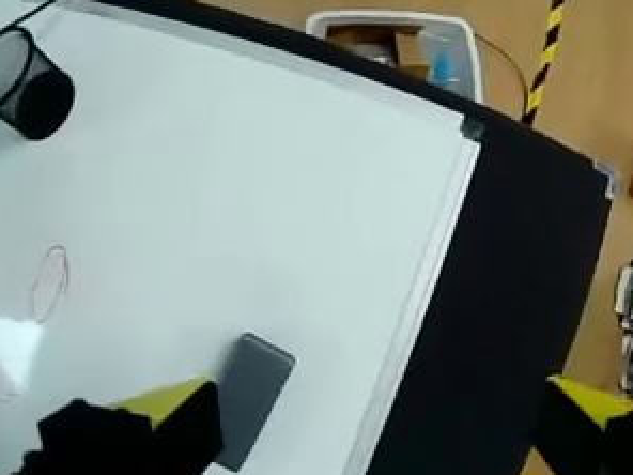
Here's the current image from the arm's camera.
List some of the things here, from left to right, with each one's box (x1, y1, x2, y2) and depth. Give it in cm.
- white plastic bin: [306, 9, 483, 103], 107.9 cm
- cardboard box: [325, 24, 430, 81], 100.3 cm

